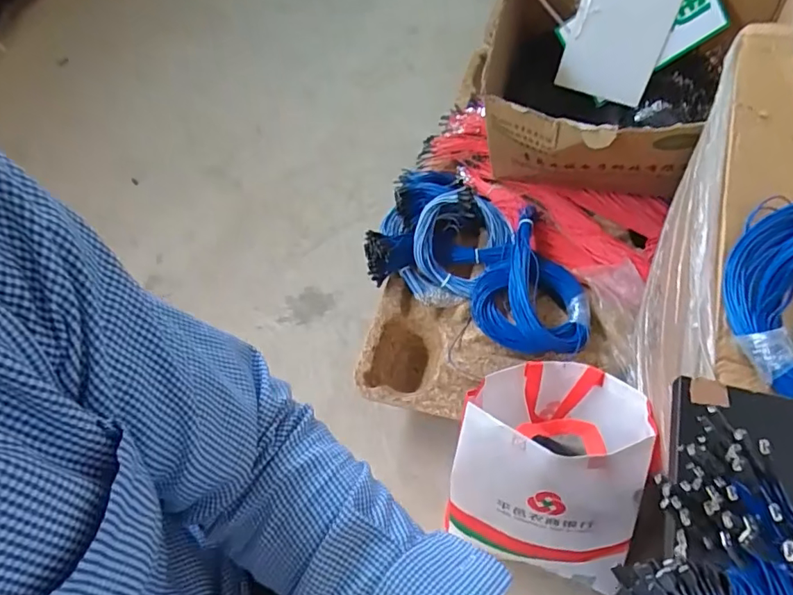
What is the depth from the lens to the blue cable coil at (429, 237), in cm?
109.5
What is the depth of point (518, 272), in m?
1.012
